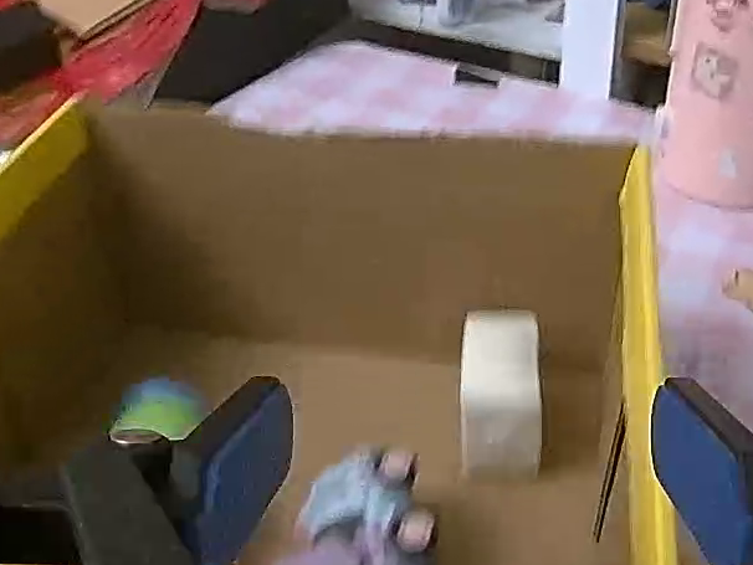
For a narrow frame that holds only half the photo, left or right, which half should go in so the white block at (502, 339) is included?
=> Right
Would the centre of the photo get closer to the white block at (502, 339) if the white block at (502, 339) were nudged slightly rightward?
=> No
